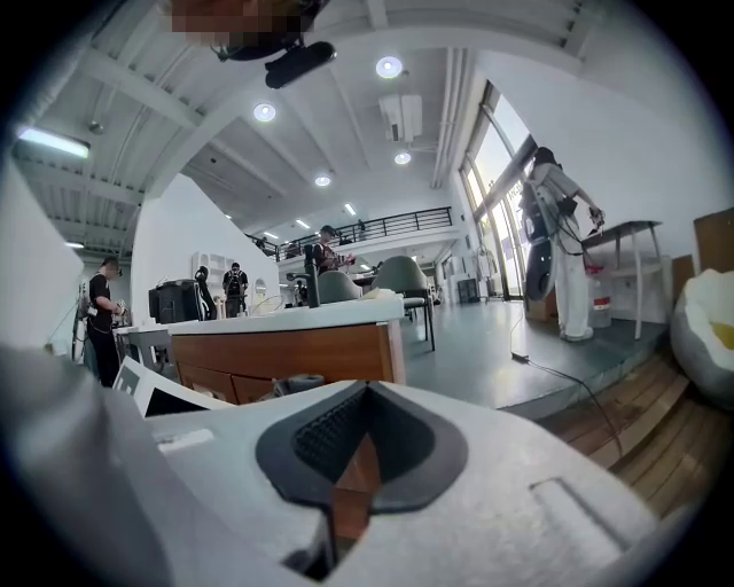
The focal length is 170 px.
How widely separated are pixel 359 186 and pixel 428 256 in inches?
144.85

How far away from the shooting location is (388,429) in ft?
0.271

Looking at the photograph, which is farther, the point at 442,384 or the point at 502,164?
the point at 502,164

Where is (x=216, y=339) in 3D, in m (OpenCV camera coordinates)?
(-0.291, 0.085, 0.262)

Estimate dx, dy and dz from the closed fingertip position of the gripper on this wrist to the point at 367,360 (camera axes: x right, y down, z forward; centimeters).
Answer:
(0.6, 2.6, 9.6)

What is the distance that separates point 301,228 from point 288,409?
720.9 centimetres

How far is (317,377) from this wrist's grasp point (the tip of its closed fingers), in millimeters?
115

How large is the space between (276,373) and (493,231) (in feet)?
17.038

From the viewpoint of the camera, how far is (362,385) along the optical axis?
0.101 meters

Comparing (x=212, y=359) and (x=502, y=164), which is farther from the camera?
(x=502, y=164)

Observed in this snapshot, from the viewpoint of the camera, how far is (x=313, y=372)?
0.714ft

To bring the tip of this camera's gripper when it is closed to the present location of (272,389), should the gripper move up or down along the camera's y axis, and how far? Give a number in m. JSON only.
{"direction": "down", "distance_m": 0.095}

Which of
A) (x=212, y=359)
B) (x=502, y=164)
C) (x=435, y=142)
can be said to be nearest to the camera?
(x=212, y=359)

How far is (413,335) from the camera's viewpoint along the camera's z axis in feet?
6.882

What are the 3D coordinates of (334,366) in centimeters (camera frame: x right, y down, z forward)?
(-4.4, 9.2, 21.2)

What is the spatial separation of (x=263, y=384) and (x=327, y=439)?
0.236 m

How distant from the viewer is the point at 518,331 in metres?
1.343

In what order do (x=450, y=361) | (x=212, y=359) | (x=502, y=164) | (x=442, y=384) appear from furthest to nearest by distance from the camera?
(x=502, y=164), (x=450, y=361), (x=442, y=384), (x=212, y=359)

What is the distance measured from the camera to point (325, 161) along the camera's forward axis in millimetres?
4670

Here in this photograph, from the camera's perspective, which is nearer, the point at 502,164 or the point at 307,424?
the point at 307,424

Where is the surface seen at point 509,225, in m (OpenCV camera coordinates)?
(3.214, -1.598, 3.140)

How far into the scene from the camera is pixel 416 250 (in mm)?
6390

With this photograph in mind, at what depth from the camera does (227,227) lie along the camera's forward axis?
344.2cm

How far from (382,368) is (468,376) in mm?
909

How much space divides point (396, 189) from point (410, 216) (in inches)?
43.08

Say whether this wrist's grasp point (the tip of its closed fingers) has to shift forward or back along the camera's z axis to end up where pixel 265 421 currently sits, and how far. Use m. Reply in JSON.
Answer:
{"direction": "back", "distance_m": 0.049}

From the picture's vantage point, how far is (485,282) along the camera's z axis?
4.260 metres
